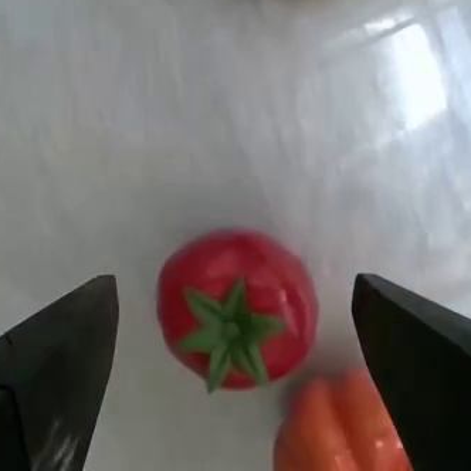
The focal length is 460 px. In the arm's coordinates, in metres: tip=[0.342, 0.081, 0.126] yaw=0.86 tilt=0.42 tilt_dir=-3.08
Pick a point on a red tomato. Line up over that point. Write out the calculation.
Red tomato: pixel (239, 308)
Going straight down, the gripper lands at: (274, 254)
Offset right in the picture: about -0.011 m
Offset up in the picture: about -0.019 m
Picture right, in the arm's axes = (cos(yaw), sin(yaw)) = (cos(0.86), sin(0.86)) = (0.652, 0.758)
Picture up, in the arm's axes = (-sin(yaw), cos(yaw)) = (-0.758, 0.652)
Move = offset right * picture right + offset up * picture up = -0.011 * (0.652, 0.758) + (-0.019) * (-0.758, 0.652) = (0.007, -0.021) m
Target = tip + move = (0.342, 0.081) + (0.007, -0.021) = (0.349, 0.060) m
Length of the move = sqrt(0.007^2 + (-0.021)^2) = 0.022 m
Lined up before the move (within 0.02 m)? 0.022 >= 0.02, so no
